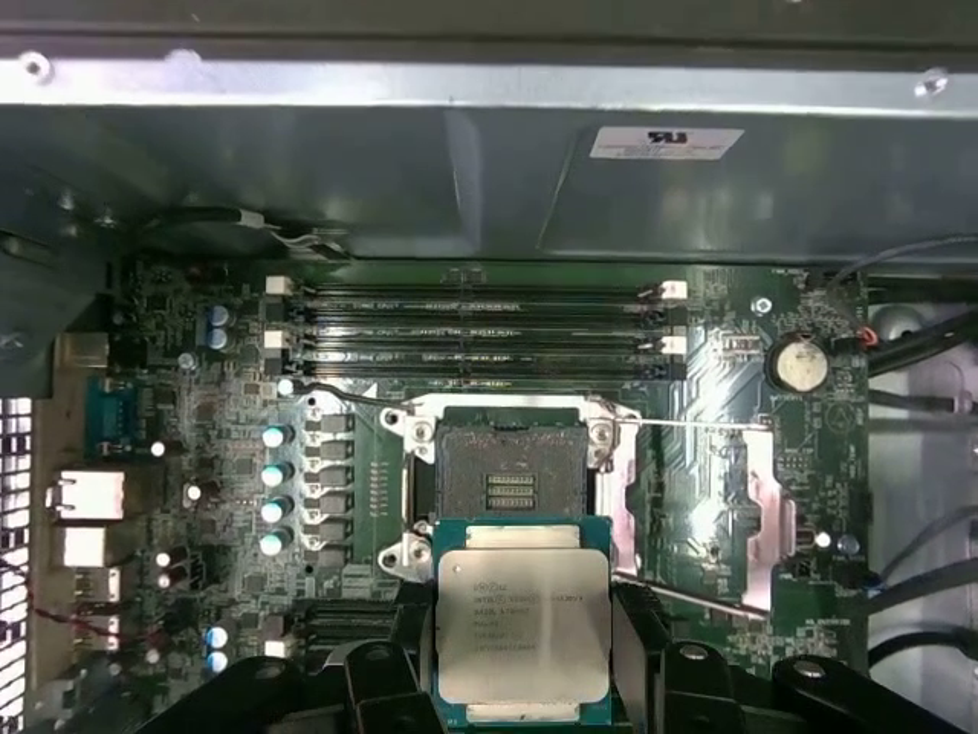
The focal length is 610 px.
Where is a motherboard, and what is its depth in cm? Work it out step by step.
Position in the image: (294, 416)
Edges: (63, 485), (865, 485)
Size in the image = 865 - 63 = 802 px
Real size: about 30.3 cm
Depth = focal length * real size / size in the image = 610 * 30.3 / 802 = 23.0 cm
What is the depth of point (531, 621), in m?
0.151
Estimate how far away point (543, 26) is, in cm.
9.2
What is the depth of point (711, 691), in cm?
9.7
